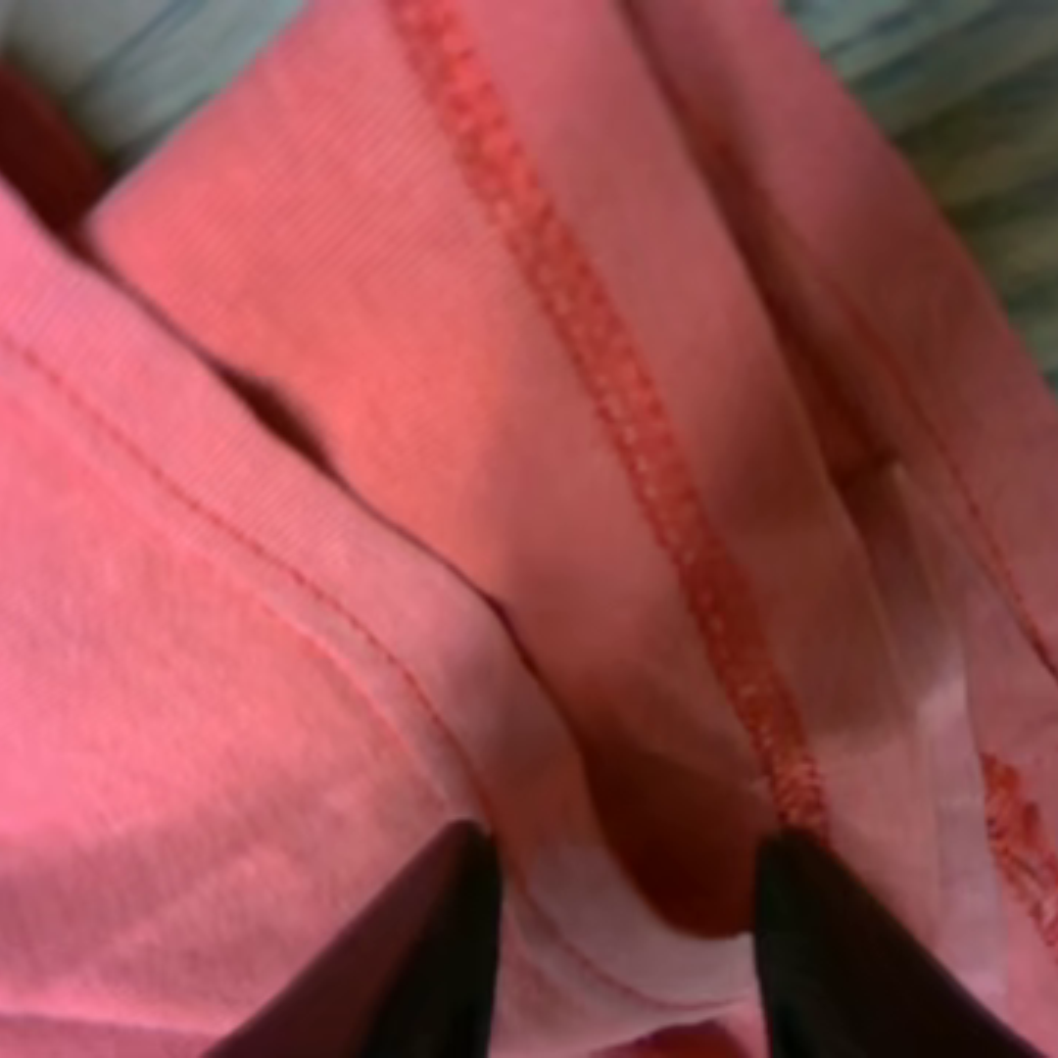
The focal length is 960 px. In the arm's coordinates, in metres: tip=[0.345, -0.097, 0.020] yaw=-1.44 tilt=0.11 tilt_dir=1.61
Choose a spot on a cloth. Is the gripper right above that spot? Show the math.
Cloth: at (433, 465)
Where the gripper would land: (642, 748)
Error right in the image ~ -0.025 m
Error up in the image ~ 0.034 m
Image right, in the arm's axes = (cos(yaw), sin(yaw)) = (cos(-1.44), sin(-1.44)) = (0.130, -0.991)
Image up, in the arm's axes = (-sin(yaw), cos(yaw)) = (0.991, 0.130)
Move = error right * image right + error up * image up = -0.025 * (0.130, -0.991) + 0.034 * (0.991, 0.130) = (0.030, 0.029) m
Target = tip + move = (0.345, -0.097) + (0.030, 0.029) = (0.375, -0.068) m
Length of the move = sqrt(0.030**2 + 0.029**2) = 0.042 m
Lined up (within 0.02 m)? 0.042 >= 0.02, so no
